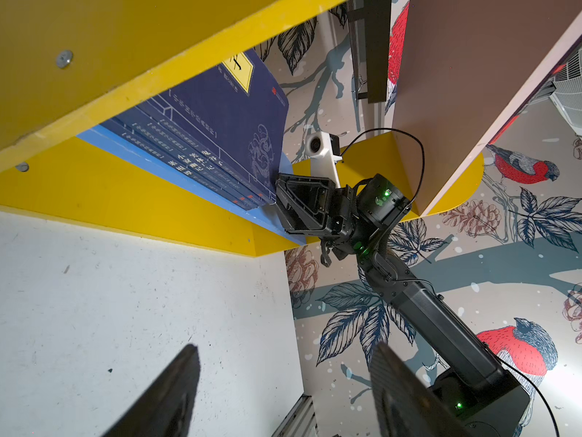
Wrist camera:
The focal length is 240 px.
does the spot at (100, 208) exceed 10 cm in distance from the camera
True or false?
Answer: true
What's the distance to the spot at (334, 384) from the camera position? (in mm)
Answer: 783 mm
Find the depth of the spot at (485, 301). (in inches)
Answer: 27.6 in
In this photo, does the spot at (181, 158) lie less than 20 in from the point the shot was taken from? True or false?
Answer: true
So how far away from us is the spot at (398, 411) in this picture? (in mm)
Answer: 75 mm
